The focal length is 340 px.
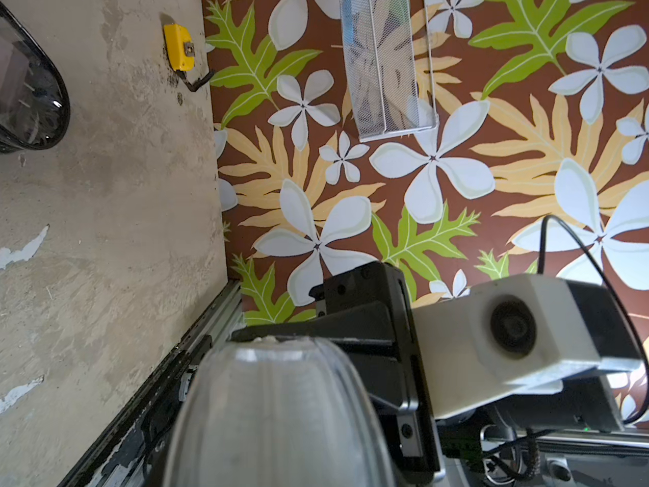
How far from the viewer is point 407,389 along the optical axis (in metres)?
0.174

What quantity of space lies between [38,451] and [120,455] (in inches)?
4.43

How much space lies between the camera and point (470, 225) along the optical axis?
71.1 cm

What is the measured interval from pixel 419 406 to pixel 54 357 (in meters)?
0.280

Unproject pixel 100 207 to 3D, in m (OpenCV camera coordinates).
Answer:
(-0.227, -0.034, 0.313)

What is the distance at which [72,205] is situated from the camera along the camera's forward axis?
275mm

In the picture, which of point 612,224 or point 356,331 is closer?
point 356,331

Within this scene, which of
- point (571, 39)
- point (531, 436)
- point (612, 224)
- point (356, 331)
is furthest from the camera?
point (612, 224)

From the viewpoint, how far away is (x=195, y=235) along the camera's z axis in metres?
0.540

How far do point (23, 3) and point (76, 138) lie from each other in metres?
0.104

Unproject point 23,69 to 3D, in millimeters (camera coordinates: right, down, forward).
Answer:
(-205, -111, 196)

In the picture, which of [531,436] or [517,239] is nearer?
[531,436]

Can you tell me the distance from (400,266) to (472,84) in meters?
0.343

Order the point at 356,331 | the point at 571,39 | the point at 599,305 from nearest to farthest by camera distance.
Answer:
the point at 599,305 → the point at 356,331 → the point at 571,39

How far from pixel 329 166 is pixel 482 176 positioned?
0.283 m

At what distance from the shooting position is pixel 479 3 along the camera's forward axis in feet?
2.060

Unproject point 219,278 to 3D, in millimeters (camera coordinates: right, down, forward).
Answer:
(-204, 62, 643)

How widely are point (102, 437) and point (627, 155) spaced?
34.54 inches

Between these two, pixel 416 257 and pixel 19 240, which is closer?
pixel 19 240

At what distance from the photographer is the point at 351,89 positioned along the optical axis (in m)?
0.624

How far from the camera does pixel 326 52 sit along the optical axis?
65.5 cm

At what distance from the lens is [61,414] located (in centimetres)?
27.0

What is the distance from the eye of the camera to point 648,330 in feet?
2.446
